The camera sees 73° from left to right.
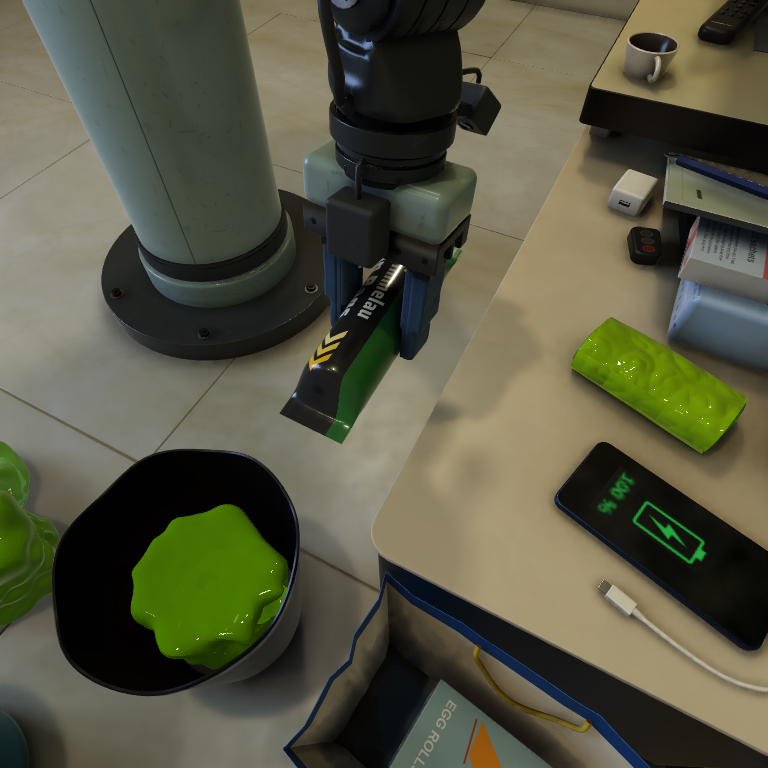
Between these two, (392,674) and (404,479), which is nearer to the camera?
(404,479)

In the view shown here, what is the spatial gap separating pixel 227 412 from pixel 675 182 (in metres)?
0.724

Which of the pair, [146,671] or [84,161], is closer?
[146,671]

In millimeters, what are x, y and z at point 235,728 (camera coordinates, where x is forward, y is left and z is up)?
(635, 182, -421)

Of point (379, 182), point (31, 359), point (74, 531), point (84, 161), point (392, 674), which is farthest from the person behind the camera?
point (84, 161)

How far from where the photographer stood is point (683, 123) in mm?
608

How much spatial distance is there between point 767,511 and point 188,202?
0.823m

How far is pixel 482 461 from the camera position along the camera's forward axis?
44.7 cm

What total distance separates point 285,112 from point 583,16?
1.171m

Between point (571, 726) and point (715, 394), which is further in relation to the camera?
point (715, 394)

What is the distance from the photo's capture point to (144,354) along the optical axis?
97.4 centimetres

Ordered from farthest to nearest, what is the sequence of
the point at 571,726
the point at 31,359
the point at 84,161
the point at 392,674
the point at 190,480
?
the point at 84,161
the point at 31,359
the point at 392,674
the point at 190,480
the point at 571,726

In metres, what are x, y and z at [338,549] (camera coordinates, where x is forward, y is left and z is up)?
(0.760, 0.067, -0.242)

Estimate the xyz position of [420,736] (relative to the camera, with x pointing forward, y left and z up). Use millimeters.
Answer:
(471, -33, -320)

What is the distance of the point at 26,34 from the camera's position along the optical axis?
179.0cm

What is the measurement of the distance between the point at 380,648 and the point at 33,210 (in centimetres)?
126.3

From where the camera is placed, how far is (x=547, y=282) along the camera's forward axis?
57.2cm

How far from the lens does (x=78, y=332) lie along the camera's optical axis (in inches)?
39.62

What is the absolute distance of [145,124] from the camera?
705mm

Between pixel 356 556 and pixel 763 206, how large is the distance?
25.30 inches

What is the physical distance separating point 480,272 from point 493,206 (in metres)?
0.229

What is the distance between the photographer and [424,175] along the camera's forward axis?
0.927ft

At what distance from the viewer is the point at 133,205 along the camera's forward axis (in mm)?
834
